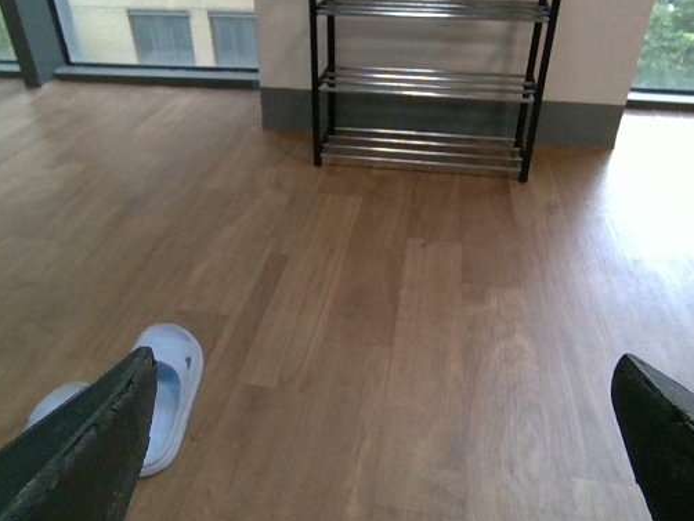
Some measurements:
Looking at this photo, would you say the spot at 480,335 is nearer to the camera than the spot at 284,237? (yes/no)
Yes.
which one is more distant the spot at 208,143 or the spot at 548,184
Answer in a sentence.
Between the spot at 208,143 and the spot at 548,184, the greater distance from the camera belongs to the spot at 208,143.
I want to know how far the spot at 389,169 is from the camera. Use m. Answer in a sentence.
From where the picture was taken, the spot at 389,169 is about 1.37 metres away.
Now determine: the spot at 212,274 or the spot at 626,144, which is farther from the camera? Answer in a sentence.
Comparing how far the spot at 212,274 and the spot at 626,144 are from the camera, the farther is the spot at 626,144.
